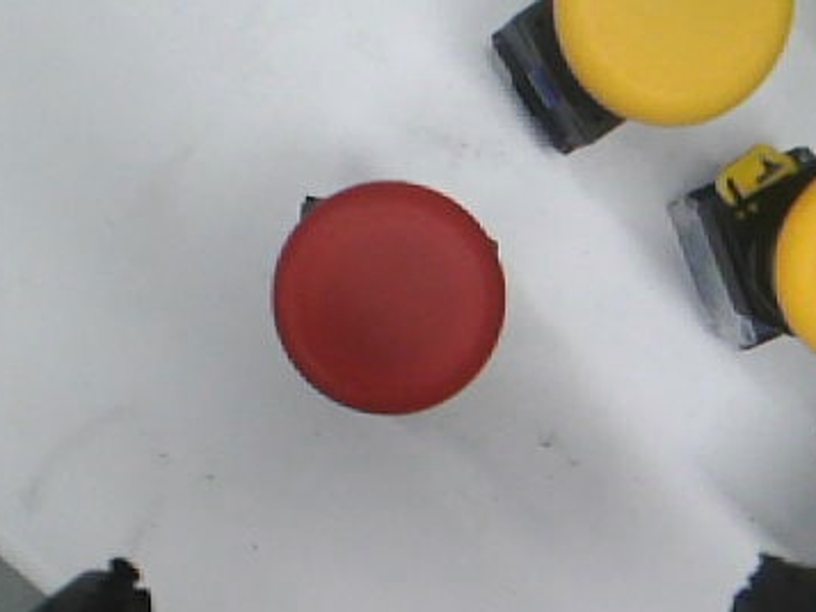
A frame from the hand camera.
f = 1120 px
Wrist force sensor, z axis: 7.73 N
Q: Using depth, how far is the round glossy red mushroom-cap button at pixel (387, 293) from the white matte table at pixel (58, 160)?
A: Approx. 10.5 centimeters.
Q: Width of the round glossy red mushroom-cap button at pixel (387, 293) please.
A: Approx. 3.8 centimeters.
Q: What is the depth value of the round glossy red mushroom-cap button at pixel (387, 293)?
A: Approx. 18.3 centimeters.
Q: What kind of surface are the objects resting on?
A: A white, slightly marked surface
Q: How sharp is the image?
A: The image is a little soft and grainy, but the main shapes are clear.
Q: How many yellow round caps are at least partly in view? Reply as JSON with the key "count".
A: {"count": 2}
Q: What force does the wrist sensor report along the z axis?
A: 7.73 N
